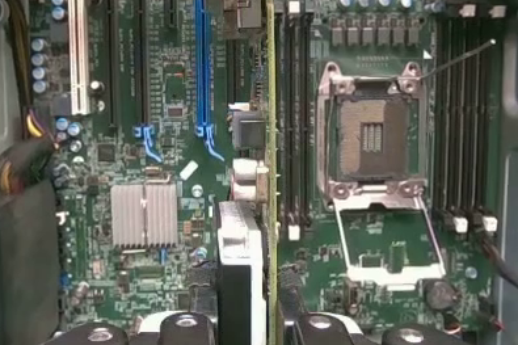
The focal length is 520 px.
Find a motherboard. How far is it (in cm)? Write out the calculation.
Location: (154, 99)
Edges: (39, 112), (497, 112)
Span in pixels = 497 − 39 = 458 px
Actual span ≈ 31.2 cm
Distance from the camera = focal length × actual span ÷ span in pixels = 520 × 31.2 ÷ 458 = 35.4 cm
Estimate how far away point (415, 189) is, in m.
0.36
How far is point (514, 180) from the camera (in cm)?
34.8
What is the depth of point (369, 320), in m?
0.37
